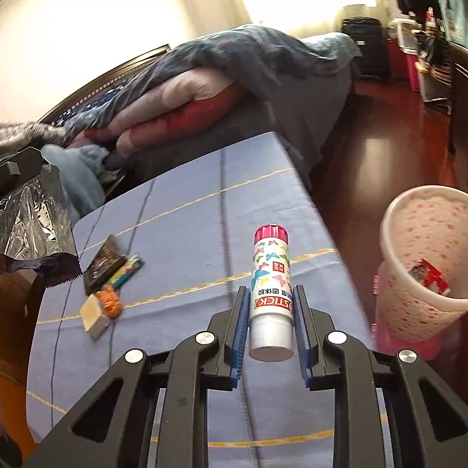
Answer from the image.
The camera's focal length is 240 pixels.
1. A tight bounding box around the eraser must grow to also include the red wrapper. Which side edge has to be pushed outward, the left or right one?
right
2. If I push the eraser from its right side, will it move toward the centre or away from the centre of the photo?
away from the centre
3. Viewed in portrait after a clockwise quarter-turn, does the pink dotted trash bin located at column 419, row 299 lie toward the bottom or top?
bottom
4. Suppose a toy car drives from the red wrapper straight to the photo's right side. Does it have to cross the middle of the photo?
no
